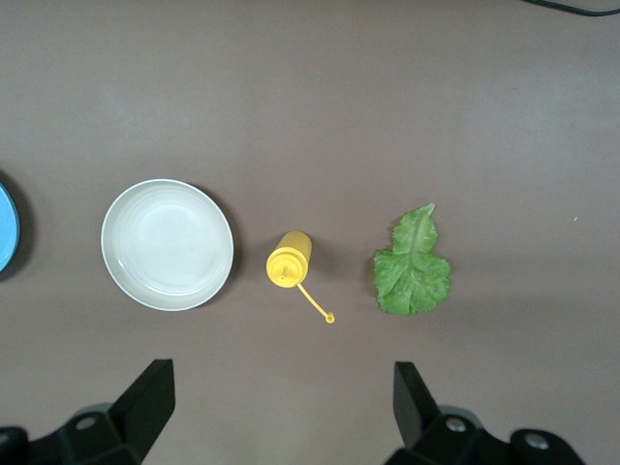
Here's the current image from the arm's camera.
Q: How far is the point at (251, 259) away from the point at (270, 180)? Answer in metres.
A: About 0.123 metres.
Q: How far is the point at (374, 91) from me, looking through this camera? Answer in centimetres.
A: Approximately 52.4 centimetres.
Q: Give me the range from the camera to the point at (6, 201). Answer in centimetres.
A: Somewhere near 55.7 centimetres.
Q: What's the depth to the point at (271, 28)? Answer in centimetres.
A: Estimated at 51.5 centimetres.
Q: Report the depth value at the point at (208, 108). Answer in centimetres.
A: Looks like 53.7 centimetres.
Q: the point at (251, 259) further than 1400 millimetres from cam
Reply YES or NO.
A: NO.
